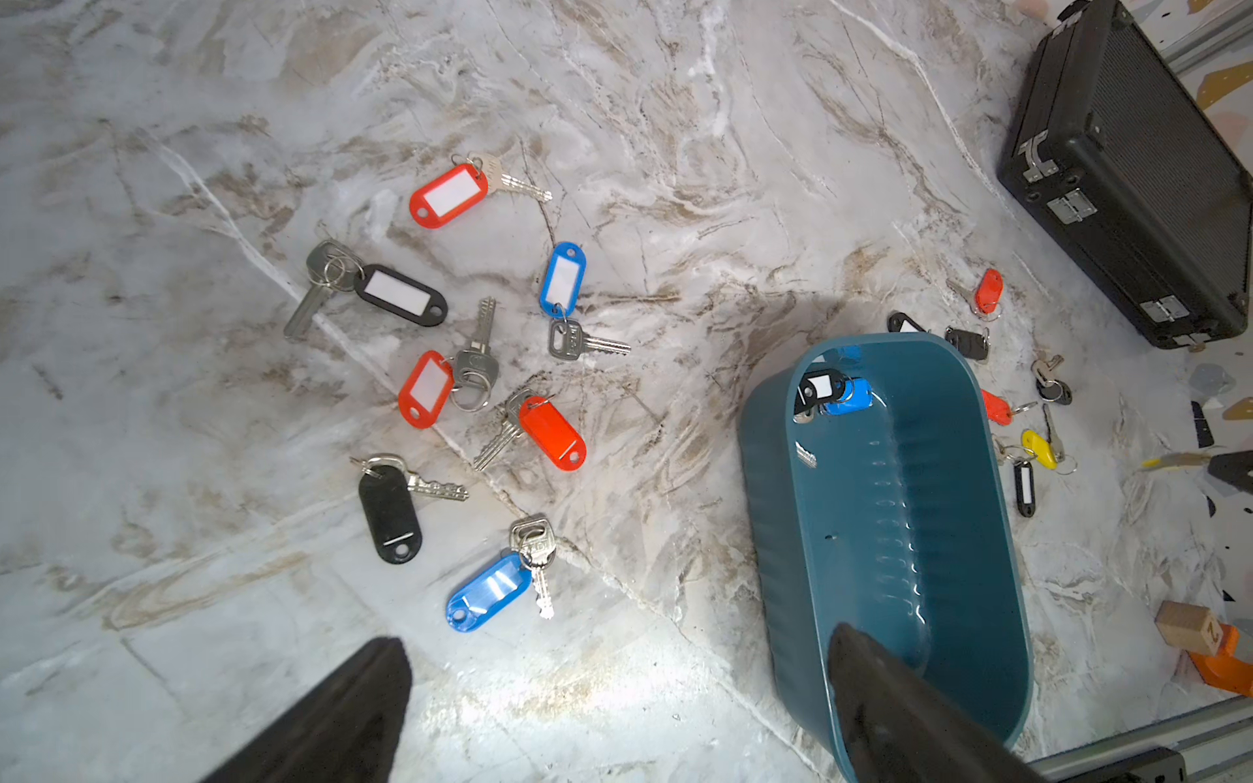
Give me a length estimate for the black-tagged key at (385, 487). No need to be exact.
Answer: 5 centimeters.
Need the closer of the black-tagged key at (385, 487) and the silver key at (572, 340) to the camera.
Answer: The black-tagged key.
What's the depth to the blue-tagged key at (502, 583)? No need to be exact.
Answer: 24 centimeters.
